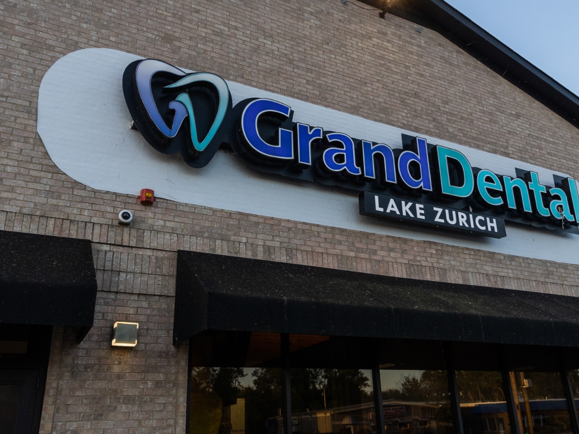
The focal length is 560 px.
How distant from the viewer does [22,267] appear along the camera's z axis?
4848 millimetres

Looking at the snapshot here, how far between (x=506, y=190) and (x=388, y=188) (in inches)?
93.0

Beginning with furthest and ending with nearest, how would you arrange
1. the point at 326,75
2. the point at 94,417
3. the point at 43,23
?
the point at 326,75, the point at 43,23, the point at 94,417

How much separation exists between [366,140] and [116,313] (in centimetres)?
422

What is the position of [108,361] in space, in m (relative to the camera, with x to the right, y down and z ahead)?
(-1.73, 1.39, 5.53)

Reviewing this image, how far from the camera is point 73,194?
6.04 meters

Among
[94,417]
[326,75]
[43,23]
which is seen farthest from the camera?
[326,75]

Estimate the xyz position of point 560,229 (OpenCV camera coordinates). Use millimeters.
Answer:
(4702, 222, 9364)

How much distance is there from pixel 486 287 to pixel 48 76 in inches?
252

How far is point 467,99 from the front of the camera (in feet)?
32.7

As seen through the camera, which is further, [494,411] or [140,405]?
[494,411]

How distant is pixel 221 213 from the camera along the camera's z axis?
6.75m

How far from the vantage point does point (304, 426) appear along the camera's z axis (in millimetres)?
6420

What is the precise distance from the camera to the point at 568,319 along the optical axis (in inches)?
273

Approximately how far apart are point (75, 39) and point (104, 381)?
3.96 metres

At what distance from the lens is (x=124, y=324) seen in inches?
222

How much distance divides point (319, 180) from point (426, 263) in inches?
77.6

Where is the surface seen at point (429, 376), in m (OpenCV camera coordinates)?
(1.93, 2.19, 7.58)

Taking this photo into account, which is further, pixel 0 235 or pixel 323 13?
pixel 323 13

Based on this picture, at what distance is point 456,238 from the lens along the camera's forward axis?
833cm

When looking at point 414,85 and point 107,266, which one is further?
point 414,85

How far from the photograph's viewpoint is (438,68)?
998 cm

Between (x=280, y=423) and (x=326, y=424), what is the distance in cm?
59
